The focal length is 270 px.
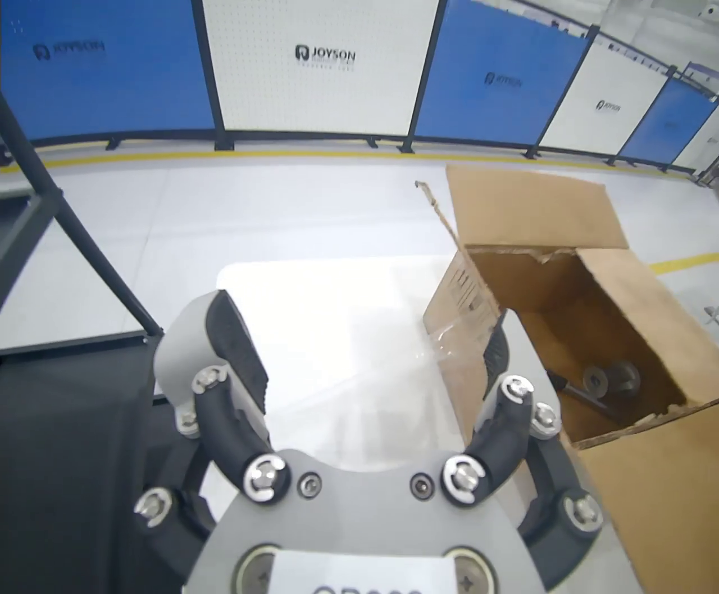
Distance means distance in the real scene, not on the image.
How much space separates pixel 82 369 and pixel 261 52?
2005 mm

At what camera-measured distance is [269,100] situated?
1.81m

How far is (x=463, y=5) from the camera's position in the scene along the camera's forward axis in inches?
64.95

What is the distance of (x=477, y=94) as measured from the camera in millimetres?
2145

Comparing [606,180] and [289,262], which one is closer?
[289,262]

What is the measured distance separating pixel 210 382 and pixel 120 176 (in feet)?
7.25

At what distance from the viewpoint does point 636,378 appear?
14.34 inches

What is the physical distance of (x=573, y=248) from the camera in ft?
1.21

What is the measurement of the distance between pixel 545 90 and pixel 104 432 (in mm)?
3423

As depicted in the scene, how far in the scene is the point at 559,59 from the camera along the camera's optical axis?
204.4 centimetres

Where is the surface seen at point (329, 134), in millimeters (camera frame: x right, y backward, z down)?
(-291, -2104, -1293)

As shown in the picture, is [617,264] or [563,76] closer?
[617,264]

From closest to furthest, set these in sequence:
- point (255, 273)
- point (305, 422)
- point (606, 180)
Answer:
point (305, 422), point (255, 273), point (606, 180)

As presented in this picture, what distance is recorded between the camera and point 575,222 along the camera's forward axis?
0.38m

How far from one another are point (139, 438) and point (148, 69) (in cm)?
209.0

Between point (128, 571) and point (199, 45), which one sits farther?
point (199, 45)

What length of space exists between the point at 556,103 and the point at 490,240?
3.11 meters

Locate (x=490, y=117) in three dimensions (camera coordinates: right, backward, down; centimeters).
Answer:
(110.6, -232.7, -160.6)

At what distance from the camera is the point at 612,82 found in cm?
227.0

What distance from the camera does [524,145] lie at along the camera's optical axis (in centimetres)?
264.8

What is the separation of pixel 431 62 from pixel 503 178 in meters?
2.19

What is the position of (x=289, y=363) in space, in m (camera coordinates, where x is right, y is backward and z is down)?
(-0.107, -0.374, 0.093)

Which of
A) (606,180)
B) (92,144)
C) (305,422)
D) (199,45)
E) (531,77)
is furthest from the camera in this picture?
(606,180)
